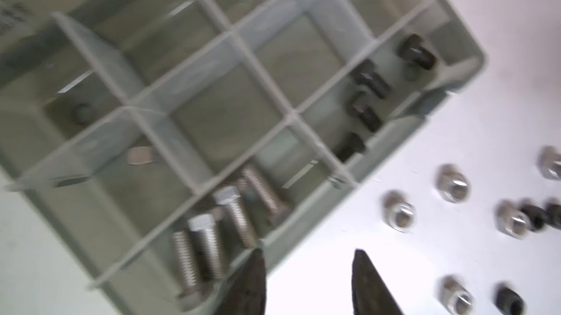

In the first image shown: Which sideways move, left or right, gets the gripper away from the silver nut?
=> Left
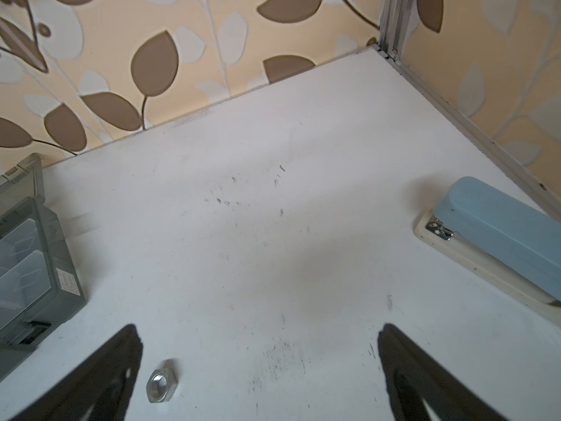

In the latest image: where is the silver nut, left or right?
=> Left
